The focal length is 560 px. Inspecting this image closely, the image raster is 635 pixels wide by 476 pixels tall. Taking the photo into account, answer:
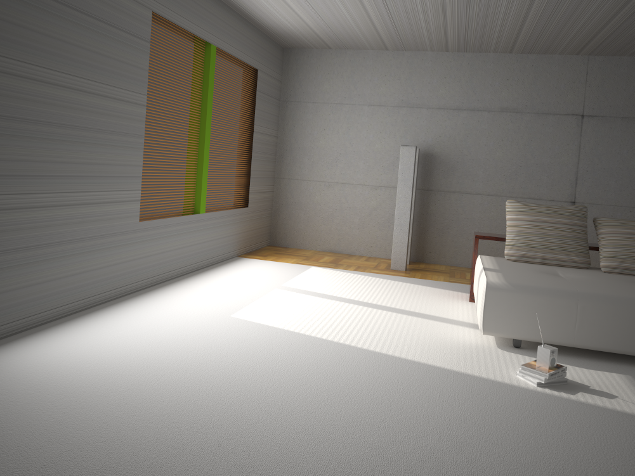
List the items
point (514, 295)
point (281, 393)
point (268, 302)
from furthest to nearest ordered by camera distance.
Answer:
point (268, 302)
point (514, 295)
point (281, 393)

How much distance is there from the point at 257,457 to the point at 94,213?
2780mm

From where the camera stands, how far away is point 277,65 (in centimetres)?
843

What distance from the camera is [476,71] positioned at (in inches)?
315

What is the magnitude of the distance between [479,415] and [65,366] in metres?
2.41

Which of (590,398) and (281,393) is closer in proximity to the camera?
(281,393)

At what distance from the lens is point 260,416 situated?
294 centimetres

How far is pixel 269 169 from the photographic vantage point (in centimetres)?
862

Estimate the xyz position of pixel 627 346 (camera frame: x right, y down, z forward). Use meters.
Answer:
(2.28, 0.80, 4.20)

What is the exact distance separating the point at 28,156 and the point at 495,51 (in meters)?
6.39

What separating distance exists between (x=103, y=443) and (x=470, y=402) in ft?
6.52

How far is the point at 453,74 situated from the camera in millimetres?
8074

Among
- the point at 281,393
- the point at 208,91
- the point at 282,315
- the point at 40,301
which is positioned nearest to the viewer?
the point at 281,393

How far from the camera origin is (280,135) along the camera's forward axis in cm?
880

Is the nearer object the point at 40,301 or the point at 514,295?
the point at 40,301

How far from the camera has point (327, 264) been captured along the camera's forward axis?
7646 mm

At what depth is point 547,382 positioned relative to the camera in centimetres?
370

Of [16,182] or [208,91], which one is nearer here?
[16,182]

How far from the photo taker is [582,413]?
330 cm

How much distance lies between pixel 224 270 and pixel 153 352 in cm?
296

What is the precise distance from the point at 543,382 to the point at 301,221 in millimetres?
5604

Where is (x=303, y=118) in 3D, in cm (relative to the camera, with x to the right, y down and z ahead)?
(-22, -188, 868)

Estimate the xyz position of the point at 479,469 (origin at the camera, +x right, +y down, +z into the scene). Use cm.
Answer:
(72, 103, 258)
